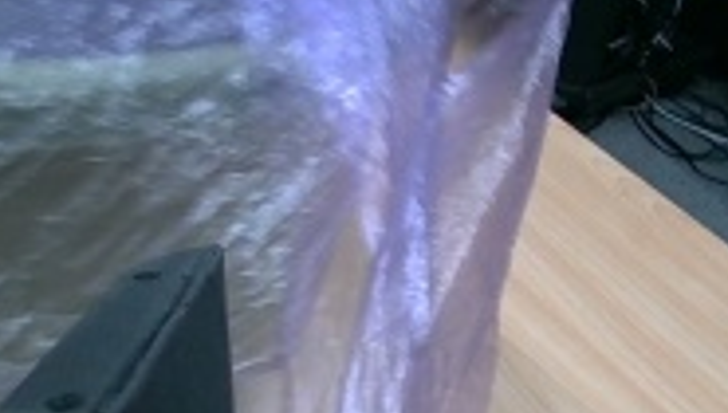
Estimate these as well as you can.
1. Between pixel (572, 80) and pixel (667, 363), which is at greater depth? Answer in a sentence.
Depth comparison of pixel (572, 80) and pixel (667, 363): the farther is pixel (572, 80).
2. Between pixel (80, 359) and pixel (600, 104), which is at greater depth? Answer in a sentence.
Depth comparison of pixel (80, 359) and pixel (600, 104): the farther is pixel (600, 104).
3. Between pixel (651, 304) and pixel (718, 25), which is at greater depth? Answer in a sentence.
Depth comparison of pixel (651, 304) and pixel (718, 25): the farther is pixel (718, 25).
4. In this picture, how far from the camera is pixel (580, 151)? Answer in a sentence.
Measured from the camera, pixel (580, 151) is 0.520 m away.
5. What is the true 3D distance from pixel (572, 80) to pixel (718, 25)? Answer in a sentence.
Measured point to point, pixel (572, 80) and pixel (718, 25) are 0.509 m apart.
6. What's the spatial distance between pixel (580, 151) and pixel (80, 359)? Answer in a sentence.
The estimated distance from pixel (80, 359) to pixel (580, 151) is 0.473 m.
